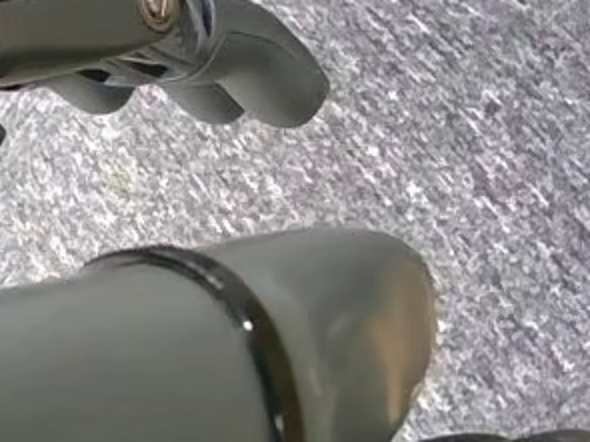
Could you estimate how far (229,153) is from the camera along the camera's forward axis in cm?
74.4

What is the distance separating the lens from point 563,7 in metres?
0.65

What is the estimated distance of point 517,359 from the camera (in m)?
0.61

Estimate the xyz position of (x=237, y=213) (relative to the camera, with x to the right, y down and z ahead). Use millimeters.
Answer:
(-50, -6, 729)

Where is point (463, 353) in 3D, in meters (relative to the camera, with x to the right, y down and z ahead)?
(0.111, 0.092, 0.622)

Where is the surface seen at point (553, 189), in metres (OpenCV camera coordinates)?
(0.164, -0.019, 0.623)

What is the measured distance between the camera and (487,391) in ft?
2.00

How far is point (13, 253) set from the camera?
83.5 cm

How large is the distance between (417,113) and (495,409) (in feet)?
0.73

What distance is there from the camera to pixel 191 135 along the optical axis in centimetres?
76.8

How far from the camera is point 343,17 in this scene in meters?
0.72

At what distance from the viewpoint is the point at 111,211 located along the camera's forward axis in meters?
0.79

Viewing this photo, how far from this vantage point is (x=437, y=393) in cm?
62.2
